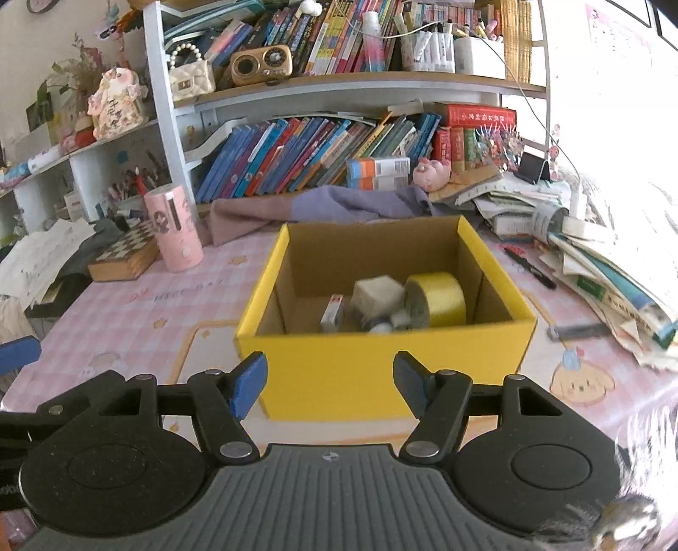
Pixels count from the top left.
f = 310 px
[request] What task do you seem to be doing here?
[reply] Packing or unpacking a box
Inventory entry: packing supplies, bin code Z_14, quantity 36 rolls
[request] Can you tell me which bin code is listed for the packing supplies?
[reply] Z_14
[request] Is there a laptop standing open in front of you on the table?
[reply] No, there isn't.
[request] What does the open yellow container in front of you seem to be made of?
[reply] It seems to be made of cardboard.
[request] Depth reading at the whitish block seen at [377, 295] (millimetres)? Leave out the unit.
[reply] 356
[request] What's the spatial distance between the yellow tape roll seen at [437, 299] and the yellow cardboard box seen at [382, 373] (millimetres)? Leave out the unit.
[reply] 111
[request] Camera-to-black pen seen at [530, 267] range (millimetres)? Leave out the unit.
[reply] 470
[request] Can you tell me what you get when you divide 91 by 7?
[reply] Dividing 91 by 7 gives 13.
